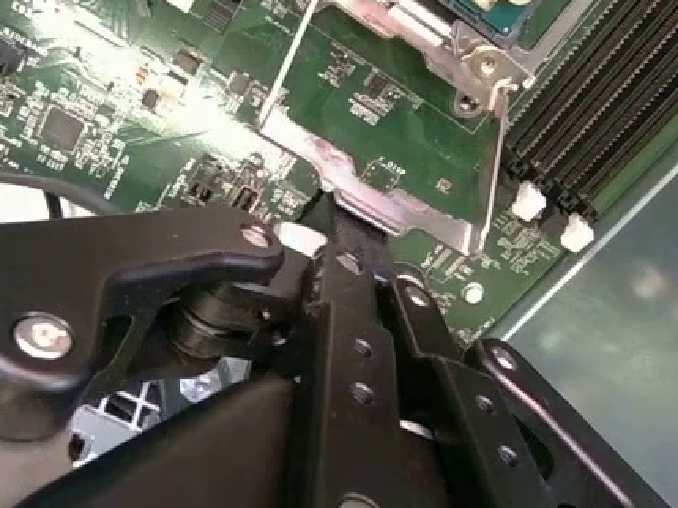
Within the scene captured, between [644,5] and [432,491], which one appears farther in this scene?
[644,5]

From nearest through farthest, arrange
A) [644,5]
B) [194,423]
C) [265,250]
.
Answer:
[194,423] < [265,250] < [644,5]

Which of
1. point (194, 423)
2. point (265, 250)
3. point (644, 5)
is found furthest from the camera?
point (644, 5)

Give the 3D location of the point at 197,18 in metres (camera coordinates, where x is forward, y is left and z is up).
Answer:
(0.174, 0.040, 0.066)

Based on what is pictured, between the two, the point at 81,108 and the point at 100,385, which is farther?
the point at 81,108

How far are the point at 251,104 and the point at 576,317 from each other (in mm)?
123

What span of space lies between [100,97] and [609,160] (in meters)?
0.156

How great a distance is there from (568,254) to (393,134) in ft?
0.249

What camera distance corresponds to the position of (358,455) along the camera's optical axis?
0.072m

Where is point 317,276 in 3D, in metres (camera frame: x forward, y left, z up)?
(0.118, 0.004, -0.004)

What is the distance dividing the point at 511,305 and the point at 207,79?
5.21 inches

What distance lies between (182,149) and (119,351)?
11.3 cm

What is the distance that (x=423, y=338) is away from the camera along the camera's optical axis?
0.115 meters

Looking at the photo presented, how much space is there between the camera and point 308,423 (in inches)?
2.96

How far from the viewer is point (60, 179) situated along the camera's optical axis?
0.644 ft

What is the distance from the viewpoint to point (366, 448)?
73 millimetres

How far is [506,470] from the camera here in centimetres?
8.2

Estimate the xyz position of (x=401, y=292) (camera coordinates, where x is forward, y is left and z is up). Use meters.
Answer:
(0.130, -0.013, -0.008)

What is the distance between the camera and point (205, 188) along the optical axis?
200mm

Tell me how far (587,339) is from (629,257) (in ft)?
0.111

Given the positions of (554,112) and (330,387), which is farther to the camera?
(554,112)

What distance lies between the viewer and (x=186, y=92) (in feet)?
0.606

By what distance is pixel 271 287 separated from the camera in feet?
0.381
